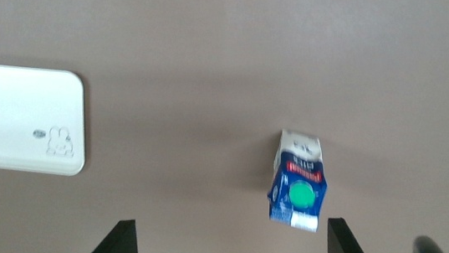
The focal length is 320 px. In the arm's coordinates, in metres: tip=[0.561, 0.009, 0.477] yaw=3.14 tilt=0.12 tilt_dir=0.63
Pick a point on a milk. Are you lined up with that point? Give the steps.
Milk: at (299, 188)
Spot straight below the gripper: (269, 91)
Gap right in the image ≈ 0.051 m
Gap up in the image ≈ -0.110 m
Image right, in the arm's axes = (cos(yaw), sin(yaw)) = (cos(3.14), sin(3.14)) = (-1.000, 0.002)
Image up, in the arm's axes = (-sin(yaw), cos(yaw)) = (-0.002, -1.000)
Move = gap right · image right + gap up · image up = 0.051 · (-1.000, 0.002) + (-0.110) · (-0.002, -1.000) = (-0.051, 0.110) m
New position = tip + move = (0.561, 0.009) + (-0.051, 0.110) = (0.510, 0.119) m
Distance to move = √((-0.051)² + 0.110²) = 0.121 m
Lined up (within 0.02 m)? 0.121 ≥ 0.02, so no
